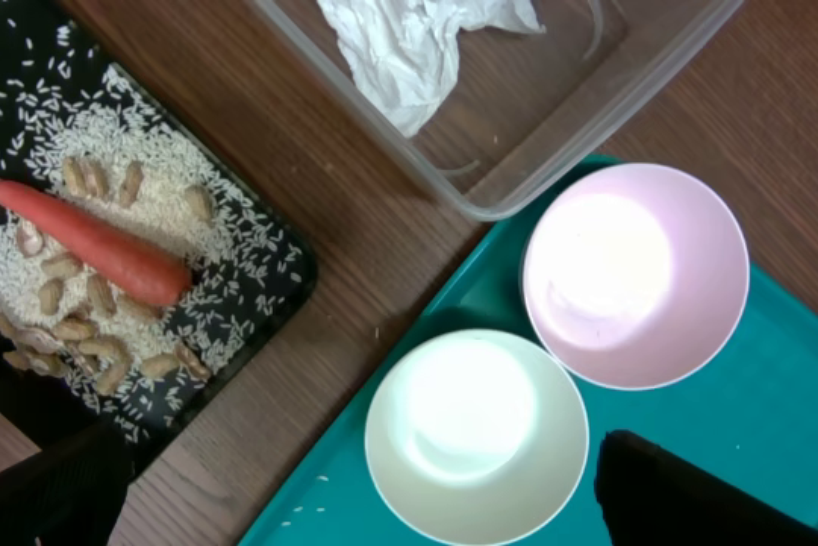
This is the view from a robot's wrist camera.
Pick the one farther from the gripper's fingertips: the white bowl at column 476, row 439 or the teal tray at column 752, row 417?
teal tray
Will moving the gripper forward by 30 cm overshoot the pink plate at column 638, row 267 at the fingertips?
yep
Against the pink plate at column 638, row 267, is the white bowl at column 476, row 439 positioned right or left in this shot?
left
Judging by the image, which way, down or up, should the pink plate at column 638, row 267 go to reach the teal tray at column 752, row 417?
down
